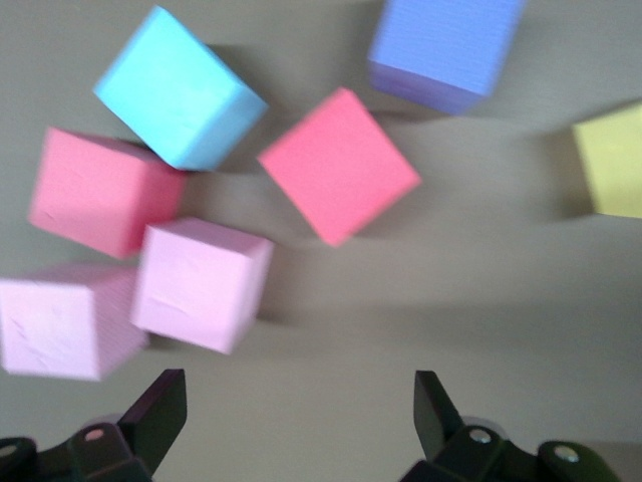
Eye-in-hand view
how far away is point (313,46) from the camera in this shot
Approx. 255 mm

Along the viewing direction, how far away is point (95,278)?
Approx. 258 mm

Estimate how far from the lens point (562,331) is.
Approx. 270 mm

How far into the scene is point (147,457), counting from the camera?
Approx. 119 mm

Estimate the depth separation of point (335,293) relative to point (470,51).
Approx. 90 mm

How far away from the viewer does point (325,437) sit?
Approx. 300 mm

